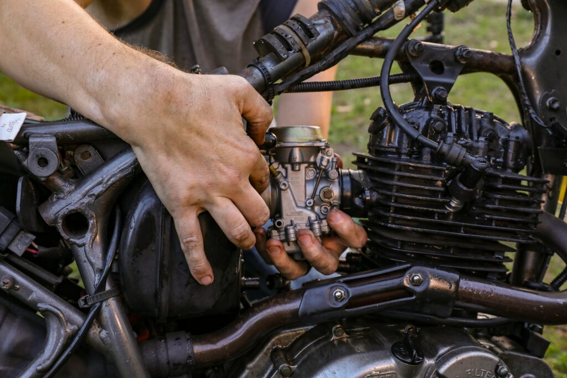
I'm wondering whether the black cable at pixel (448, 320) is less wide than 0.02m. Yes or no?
yes

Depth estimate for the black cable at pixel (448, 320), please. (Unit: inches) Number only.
31.9

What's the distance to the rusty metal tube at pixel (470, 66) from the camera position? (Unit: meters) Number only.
0.861

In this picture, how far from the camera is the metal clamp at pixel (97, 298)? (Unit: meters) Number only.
0.717

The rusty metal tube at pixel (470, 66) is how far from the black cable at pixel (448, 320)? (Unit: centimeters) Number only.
27.1

